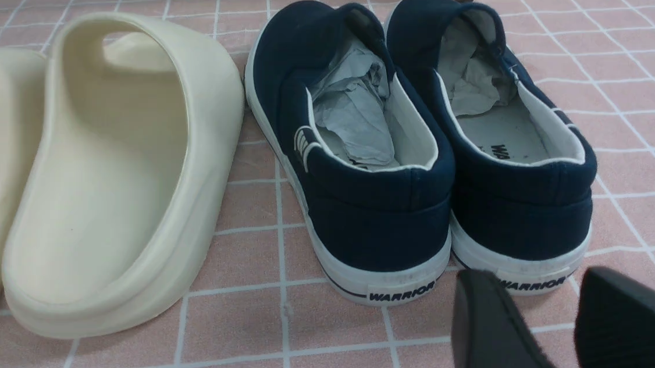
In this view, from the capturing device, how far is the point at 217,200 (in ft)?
0.972

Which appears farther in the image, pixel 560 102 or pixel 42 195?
pixel 560 102

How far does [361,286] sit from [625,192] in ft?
0.607

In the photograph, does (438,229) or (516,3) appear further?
(516,3)

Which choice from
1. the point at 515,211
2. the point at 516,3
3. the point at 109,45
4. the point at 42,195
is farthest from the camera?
the point at 516,3

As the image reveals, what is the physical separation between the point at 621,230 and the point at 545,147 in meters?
0.078

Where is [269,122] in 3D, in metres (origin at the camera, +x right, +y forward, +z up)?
(-0.037, 0.329, 0.038)

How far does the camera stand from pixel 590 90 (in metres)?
0.405

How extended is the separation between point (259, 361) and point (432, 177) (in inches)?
4.67

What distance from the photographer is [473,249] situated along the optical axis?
0.871 ft

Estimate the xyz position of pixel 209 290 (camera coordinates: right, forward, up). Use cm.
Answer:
(-6.3, 28.1, -5.7)

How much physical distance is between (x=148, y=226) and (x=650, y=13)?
0.472 m

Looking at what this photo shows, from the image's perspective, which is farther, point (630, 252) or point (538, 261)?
point (630, 252)

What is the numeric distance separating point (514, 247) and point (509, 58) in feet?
0.375

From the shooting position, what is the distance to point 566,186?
230 millimetres

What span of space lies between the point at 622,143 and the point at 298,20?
0.232m

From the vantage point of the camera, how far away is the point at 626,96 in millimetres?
397

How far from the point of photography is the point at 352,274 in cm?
25.5

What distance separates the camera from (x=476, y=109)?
311 millimetres

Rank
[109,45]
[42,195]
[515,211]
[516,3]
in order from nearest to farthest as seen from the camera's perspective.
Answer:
1. [515,211]
2. [42,195]
3. [109,45]
4. [516,3]

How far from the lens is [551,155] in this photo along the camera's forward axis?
265mm

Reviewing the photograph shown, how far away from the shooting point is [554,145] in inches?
10.27

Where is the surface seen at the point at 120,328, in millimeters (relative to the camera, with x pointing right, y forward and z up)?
(-101, 256, -70)
